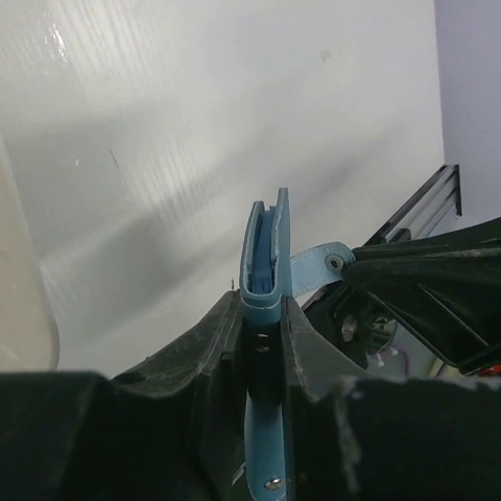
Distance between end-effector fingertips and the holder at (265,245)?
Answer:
I'd put it at 0.019 m.
